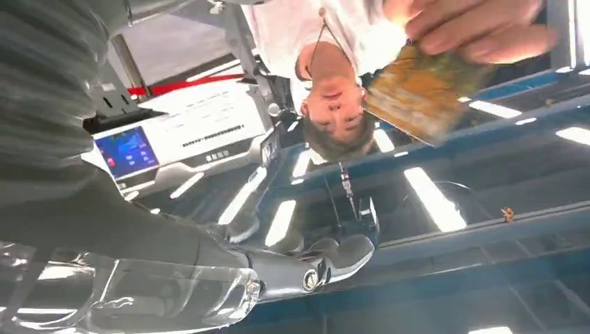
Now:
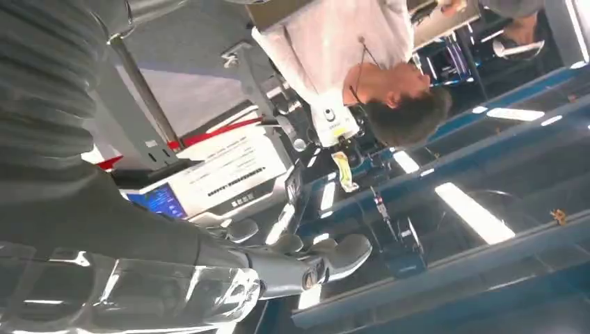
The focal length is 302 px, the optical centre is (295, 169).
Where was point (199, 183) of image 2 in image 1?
[174, 132]
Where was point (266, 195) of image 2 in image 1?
[242, 153]
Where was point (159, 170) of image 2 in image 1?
[116, 116]
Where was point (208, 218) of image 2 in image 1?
[180, 170]
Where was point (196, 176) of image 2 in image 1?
[172, 124]
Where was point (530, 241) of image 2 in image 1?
[479, 234]
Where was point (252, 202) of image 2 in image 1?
[226, 159]
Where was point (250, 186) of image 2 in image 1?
[227, 142]
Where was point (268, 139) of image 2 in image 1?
[250, 97]
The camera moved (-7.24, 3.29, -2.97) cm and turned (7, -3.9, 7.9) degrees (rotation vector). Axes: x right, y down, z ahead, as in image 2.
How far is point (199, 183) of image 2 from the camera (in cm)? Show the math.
Match in image 1: (174, 132)
Lens distortion: small
Without the rotation = (174, 132) rotated by (-7, 3.9, -7.9) degrees = (196, 184)
Parallax in x = 196 - 199 = -3 px, too small to triangulate
Estimated depth ≈ 724.6 cm
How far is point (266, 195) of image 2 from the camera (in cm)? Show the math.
Match in image 1: (242, 153)
Lens distortion: small
Without the rotation = (242, 153) rotated by (-7, 3.9, -7.9) degrees = (264, 196)
Parallax in x = 264 - 266 = -2 px, too small to triangulate
Estimated depth ≈ 698.5 cm
